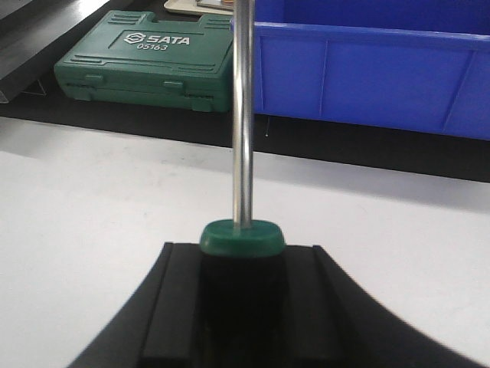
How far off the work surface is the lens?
45.8 centimeters
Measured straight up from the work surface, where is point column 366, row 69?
15.2 centimeters
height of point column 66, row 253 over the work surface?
0.0 centimeters
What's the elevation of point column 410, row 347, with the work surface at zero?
38.6 centimeters
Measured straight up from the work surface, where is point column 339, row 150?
1.6 centimeters
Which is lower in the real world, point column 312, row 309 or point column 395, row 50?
point column 395, row 50
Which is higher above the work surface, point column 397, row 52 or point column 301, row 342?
point column 301, row 342
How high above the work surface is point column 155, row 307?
37.9 centimeters
